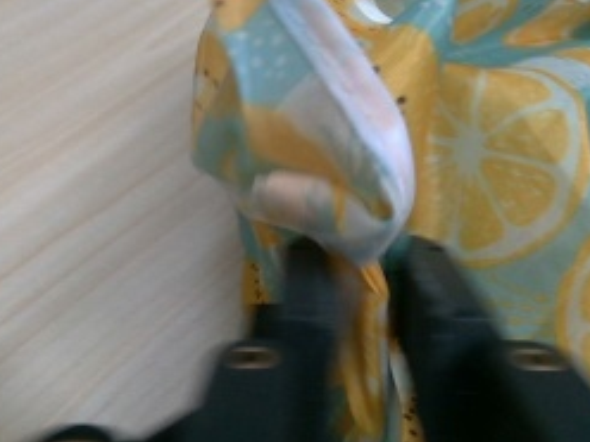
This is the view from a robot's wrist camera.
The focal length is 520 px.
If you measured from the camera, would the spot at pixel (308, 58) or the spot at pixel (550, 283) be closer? The spot at pixel (308, 58).
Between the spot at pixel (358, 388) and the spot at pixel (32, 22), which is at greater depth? The spot at pixel (32, 22).
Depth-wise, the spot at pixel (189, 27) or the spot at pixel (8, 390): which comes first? The spot at pixel (8, 390).
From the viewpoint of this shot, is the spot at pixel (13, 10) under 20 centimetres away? No.
